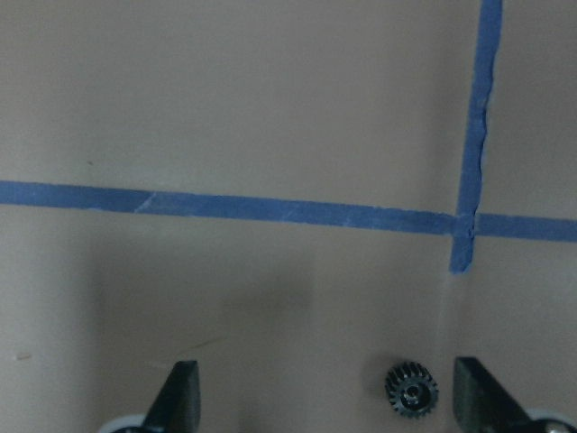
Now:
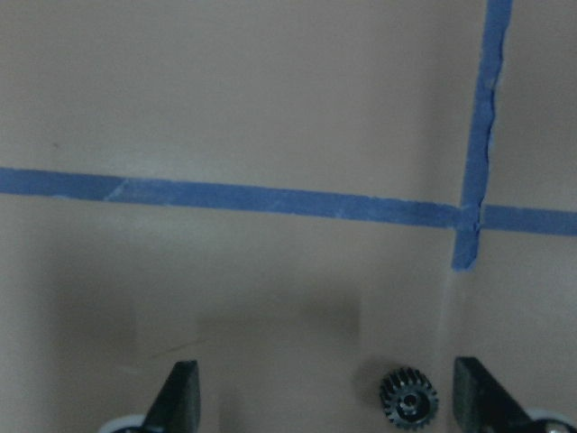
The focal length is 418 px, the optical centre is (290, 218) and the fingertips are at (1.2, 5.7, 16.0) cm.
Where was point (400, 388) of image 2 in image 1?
[404, 380]
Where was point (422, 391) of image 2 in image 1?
[423, 382]
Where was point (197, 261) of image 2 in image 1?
[218, 266]
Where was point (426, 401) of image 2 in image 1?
[427, 392]
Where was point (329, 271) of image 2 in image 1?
[338, 275]
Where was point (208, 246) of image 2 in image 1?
[228, 253]
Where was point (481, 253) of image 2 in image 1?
[476, 257]
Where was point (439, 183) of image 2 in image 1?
[436, 194]
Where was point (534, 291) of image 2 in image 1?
[525, 293]
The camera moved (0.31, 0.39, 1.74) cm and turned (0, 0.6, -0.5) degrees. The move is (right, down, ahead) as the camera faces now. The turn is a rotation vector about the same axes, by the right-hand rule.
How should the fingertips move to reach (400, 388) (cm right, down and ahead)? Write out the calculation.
Match in image 1: (404, 380)
Lens distortion: small
Corrected for the turn = (404, 380) rotated by (0, -0.6, 0.5) degrees = (398, 381)
Parallax in y = 381 - 388 = -7 px, too small to triangulate
Estimated depth ~ 16.6 cm
Right of the camera = (x - centre x) * depth / focal length = (400 - 290) * 16.6 / 418 = 4.4 cm
Down from the camera = (y - centre y) * depth / focal length = (388 - 218) * 16.6 / 418 = 6.8 cm
From the fingertips = (right, down, depth) - fingertips = (4.4, 6.8, 16.6) - (1.2, 5.7, 16.0) = (3.2, 1.1, 0.6) cm
Would closing now pinch that exact spot? maybe
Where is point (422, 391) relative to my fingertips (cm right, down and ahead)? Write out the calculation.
Match in image 1: (423, 382)
Lens distortion: small
Corrected for the turn = (423, 382) rotated by (0, -0.6, 0.5) degrees = (417, 383)
Parallax in y = 383 - 391 = -8 px, too small to triangulate
Estimated depth ~ 16.7 cm
Right of the camera = (x - centre x) * depth / focal length = (422 - 290) * 16.7 / 418 = 5.3 cm
Down from the camera = (y - centre y) * depth / focal length = (391 - 218) * 16.7 / 418 = 6.9 cm
From the fingertips = (right, down, depth) - fingertips = (5.3, 6.9, 16.7) - (1.2, 5.7, 16.0) = (4.1, 1.2, 0.7) cm
Would closing now pinch that exact spot? maybe
